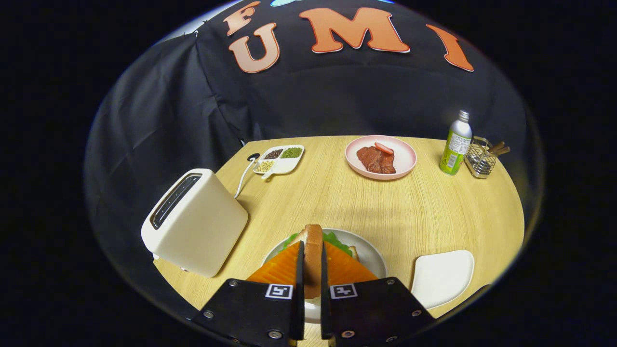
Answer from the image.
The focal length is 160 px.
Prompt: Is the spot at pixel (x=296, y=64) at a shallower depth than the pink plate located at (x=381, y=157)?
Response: no

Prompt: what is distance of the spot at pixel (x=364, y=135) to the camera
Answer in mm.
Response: 639 mm

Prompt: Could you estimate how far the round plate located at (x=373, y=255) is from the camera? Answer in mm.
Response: 207 mm

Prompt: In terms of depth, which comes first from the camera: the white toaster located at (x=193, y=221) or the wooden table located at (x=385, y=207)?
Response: the white toaster

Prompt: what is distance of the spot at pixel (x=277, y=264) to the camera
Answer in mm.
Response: 97 mm

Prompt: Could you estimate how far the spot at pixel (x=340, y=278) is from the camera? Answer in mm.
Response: 80 mm

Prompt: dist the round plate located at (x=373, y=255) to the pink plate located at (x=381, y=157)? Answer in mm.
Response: 283 mm

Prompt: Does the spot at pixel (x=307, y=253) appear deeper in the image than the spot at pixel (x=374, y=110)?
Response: no

